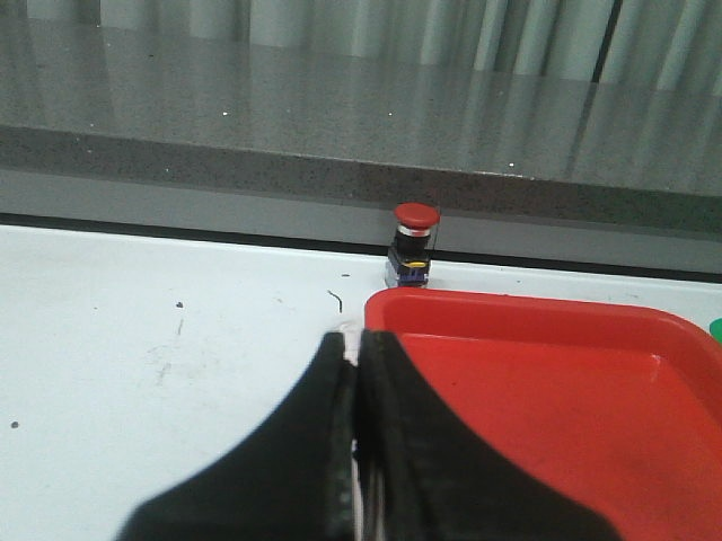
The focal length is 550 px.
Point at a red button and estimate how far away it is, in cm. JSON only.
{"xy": [414, 214], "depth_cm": 46.1}
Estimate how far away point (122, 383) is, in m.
0.354
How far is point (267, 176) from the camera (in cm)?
51.2
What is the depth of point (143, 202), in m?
0.530
